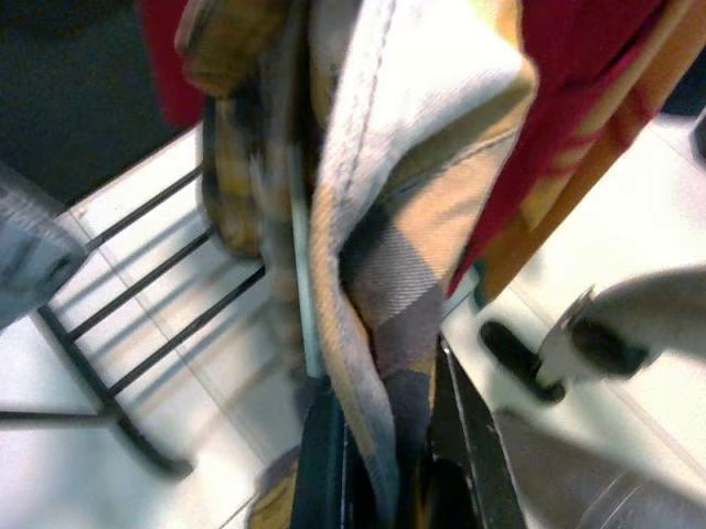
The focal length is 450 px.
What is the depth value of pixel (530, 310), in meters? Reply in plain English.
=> Pixel (530, 310) sits 0.782 meters from the camera.
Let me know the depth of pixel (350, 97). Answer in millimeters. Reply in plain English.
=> Relative to the camera, pixel (350, 97) sits at a depth of 55 millimeters.
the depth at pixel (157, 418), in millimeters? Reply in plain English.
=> In this image, the depth of pixel (157, 418) is roughly 695 millimeters.
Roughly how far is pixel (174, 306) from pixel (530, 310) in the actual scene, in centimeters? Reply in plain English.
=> A straight line from pixel (174, 306) to pixel (530, 310) would be 60.5 centimeters long.
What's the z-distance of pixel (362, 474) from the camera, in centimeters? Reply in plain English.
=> The estimated depth of pixel (362, 474) from the camera is 6.3 centimeters.
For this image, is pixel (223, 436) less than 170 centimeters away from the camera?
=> yep
